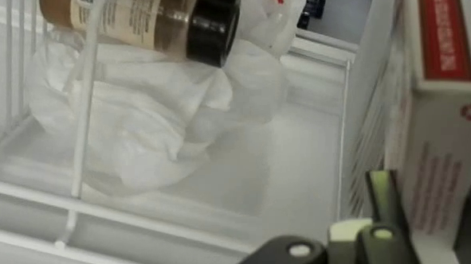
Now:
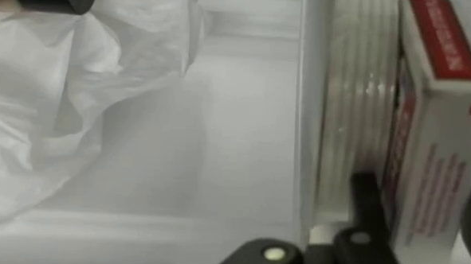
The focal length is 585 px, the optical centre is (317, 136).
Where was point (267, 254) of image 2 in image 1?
on the gripper
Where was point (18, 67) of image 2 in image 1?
[169, 93]
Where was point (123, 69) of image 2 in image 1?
[230, 109]
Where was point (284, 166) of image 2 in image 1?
[324, 199]
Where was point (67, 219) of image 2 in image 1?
[176, 202]
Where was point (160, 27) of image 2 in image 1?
[261, 86]
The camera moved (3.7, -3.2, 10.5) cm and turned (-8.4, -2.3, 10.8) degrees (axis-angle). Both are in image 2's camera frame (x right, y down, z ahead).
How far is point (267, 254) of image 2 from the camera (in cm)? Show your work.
In image 1: it moves with the camera, so can't triangulate
Depth: about 11.7 cm
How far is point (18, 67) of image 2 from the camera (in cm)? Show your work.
In image 1: (169, 93)
Lens distortion: small
Corrected for the turn = (169, 93) rotated by (8.4, 2.3, -10.8) degrees = (178, 33)
Parallax in x = 178 - 18 = 160 px
Pixels from centre = 178 - 317 = -139 px
Depth = (focal length * move right - pixels from centre * move ahead) / parallax = (585 * 3.7 - (-139) * 10.5) / 160 = (2164.5 - (-1459.5)) / 160 = 3624 / 160 = 22.6 cm
